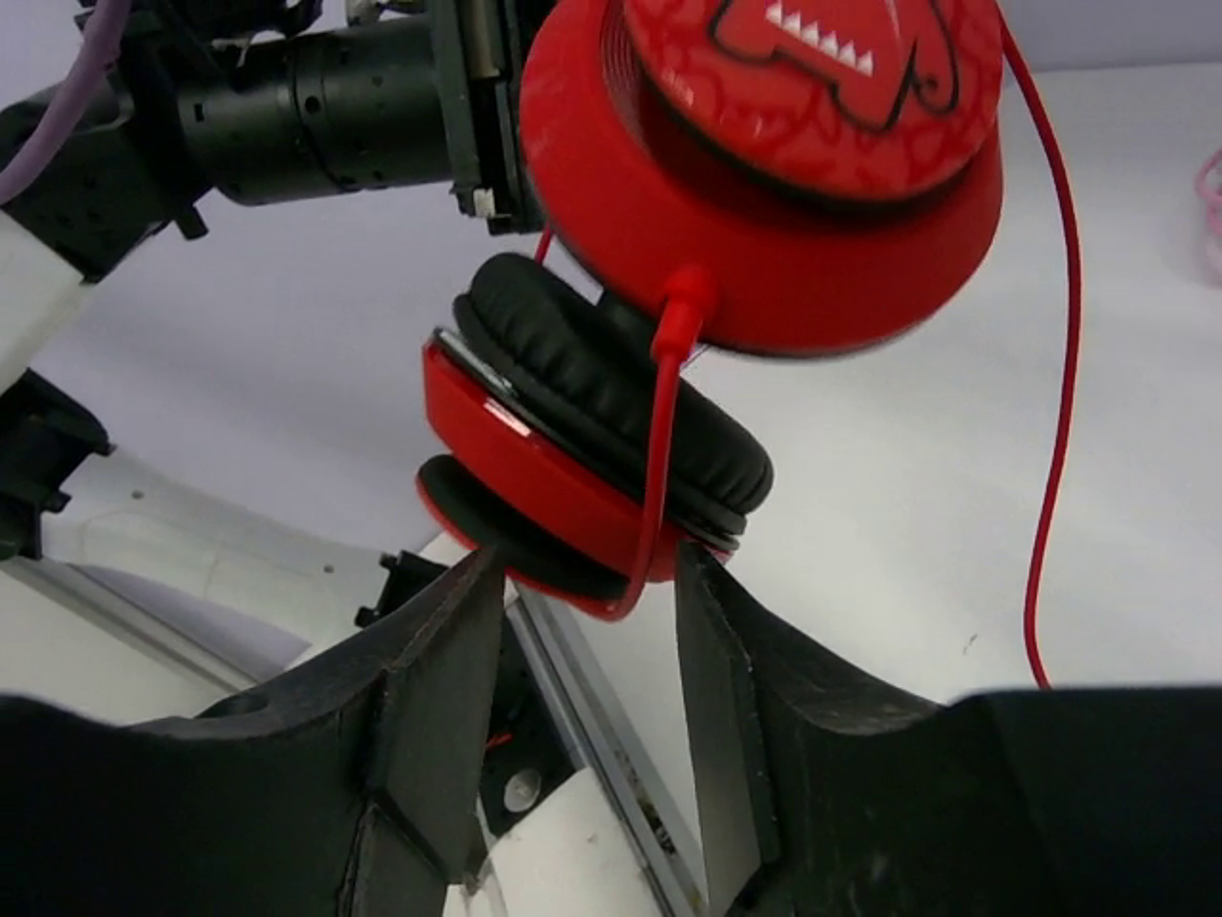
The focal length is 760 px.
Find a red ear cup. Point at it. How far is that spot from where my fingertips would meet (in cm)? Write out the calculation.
Where the fingertips would meet: pixel (588, 561), depth ≈ 14.9 cm
Red ear cup: pixel (816, 281), depth ≈ 11.5 cm
Forward = object depth - fingertip depth = 11.5 - 14.9 = -3.4 cm
Right of the fingertips ≈ 3.6 cm
Down from the fingertips ≈ -4.7 cm
Total distance = sqrt(forward^2 + right^2 + down^2) = sqrt((-3.4)^2 + 3.6^2 + (-4.7)^2) = 6.8 cm
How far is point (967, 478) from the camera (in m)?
0.476
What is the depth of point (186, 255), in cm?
62.7
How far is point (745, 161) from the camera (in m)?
0.105
